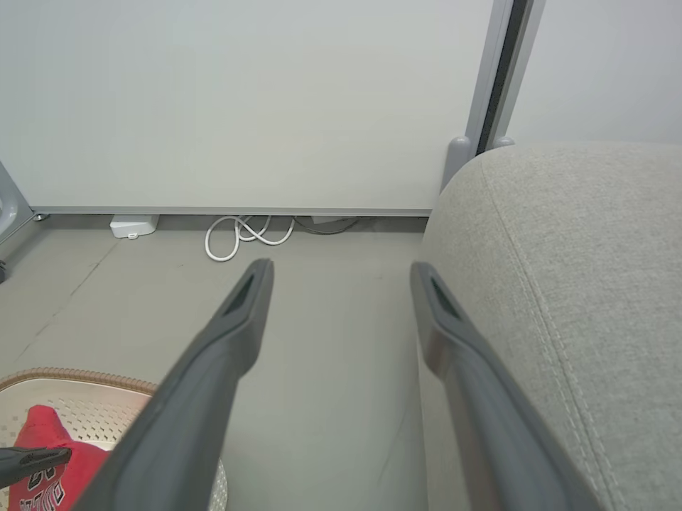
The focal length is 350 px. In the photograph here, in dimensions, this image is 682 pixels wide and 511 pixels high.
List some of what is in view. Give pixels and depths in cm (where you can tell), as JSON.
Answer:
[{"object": "seat", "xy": [604, 320], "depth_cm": 18.2}, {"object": "white cable", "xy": [241, 238]}]

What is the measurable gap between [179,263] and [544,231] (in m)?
0.676

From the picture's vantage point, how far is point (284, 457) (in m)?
0.445

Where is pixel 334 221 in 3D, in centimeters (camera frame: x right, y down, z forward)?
(-1.7, -7.9, 81.1)

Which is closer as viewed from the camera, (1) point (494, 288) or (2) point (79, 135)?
(1) point (494, 288)

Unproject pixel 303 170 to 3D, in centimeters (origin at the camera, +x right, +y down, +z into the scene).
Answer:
(-7.3, -16.5, 67.3)

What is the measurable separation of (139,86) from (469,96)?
1.821ft

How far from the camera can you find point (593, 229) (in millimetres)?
232

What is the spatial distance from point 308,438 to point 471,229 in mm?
351

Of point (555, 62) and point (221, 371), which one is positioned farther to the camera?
point (555, 62)

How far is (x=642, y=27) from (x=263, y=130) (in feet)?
2.015

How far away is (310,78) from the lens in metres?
0.559

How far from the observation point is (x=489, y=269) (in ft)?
0.836

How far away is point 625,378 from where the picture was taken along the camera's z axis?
0.158 metres

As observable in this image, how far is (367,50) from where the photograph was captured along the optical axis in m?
0.528

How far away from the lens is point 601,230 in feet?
0.751

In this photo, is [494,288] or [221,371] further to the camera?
[494,288]

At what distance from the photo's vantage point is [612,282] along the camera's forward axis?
0.197 meters
